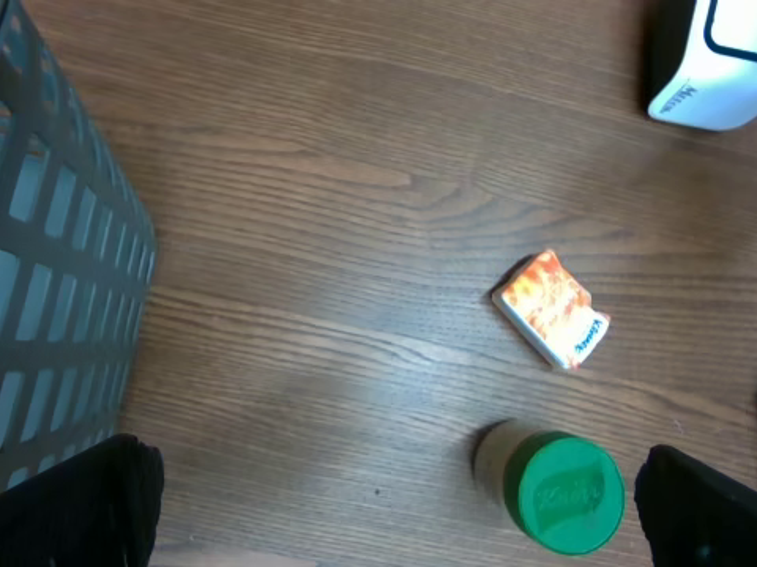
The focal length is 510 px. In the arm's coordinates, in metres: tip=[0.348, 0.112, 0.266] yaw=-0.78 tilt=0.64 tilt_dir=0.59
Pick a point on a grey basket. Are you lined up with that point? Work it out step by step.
Grey basket: at (21, 246)
Spot straight below the gripper: (333, 394)
Error right in the image ≈ -0.106 m
Error up in the image ≈ 0.054 m
Image right, in the arm's axes = (cos(yaw), sin(yaw)) = (cos(-0.78), sin(-0.78)) = (0.711, -0.703)
Image up, in the arm's axes = (-sin(yaw), cos(yaw)) = (0.703, 0.711)
Move = error right × image right + error up × image up = -0.106 × (0.711, -0.703) + 0.054 × (0.703, 0.711) = (-0.037, 0.113) m
New position = tip + move = (0.348, 0.112) + (-0.037, 0.113) = (0.311, 0.225) m
Length of the move = √((-0.037)² + 0.113²) = 0.119 m
Lined up (within 0.02 m)? 0.119 ≥ 0.02, so no
